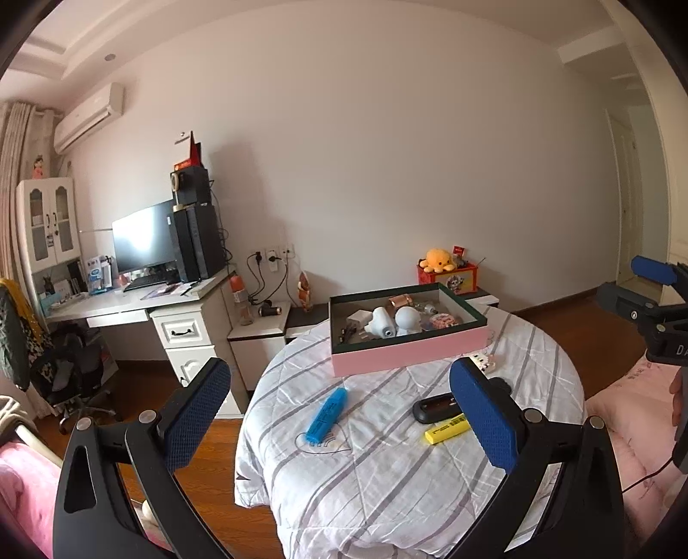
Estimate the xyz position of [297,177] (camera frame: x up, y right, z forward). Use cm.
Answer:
(59.4, -22.8, 141.1)

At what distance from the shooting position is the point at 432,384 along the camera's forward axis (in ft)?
1.187

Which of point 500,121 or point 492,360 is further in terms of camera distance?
point 500,121

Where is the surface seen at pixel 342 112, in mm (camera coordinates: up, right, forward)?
(995, 31, 1326)

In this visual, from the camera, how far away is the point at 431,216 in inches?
59.56

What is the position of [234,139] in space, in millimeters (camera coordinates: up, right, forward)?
(847, -610, 1321)

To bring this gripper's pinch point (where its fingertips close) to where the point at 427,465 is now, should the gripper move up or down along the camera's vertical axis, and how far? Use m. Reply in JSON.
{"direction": "down", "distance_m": 0.165}

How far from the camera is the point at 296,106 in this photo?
1.297 m

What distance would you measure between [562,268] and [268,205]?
2.366m

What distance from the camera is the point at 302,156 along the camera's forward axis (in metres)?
1.381

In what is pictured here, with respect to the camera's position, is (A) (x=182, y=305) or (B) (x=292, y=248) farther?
(B) (x=292, y=248)

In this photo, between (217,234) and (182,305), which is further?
(217,234)

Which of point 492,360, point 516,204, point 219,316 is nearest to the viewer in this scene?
point 492,360

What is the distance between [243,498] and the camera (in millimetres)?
319

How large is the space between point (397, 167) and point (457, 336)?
1.285 m

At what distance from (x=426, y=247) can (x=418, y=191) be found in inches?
13.56

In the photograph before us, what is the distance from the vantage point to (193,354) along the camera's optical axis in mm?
1073

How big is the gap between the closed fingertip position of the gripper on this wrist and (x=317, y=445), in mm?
226

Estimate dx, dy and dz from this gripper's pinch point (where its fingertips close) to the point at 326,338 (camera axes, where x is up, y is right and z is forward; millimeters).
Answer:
(-83, -23, 418)

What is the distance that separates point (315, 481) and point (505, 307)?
1985 millimetres

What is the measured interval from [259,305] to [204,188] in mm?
751

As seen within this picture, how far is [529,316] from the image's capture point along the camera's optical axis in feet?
5.691

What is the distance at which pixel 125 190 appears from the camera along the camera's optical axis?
1322mm

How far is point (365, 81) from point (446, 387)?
167.1 centimetres

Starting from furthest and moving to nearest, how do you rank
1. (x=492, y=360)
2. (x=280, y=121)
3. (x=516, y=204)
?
(x=516, y=204) > (x=280, y=121) > (x=492, y=360)

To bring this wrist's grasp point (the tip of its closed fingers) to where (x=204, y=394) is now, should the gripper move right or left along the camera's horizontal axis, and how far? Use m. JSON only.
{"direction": "left", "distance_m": 0.049}

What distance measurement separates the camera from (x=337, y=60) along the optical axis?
122.4 cm
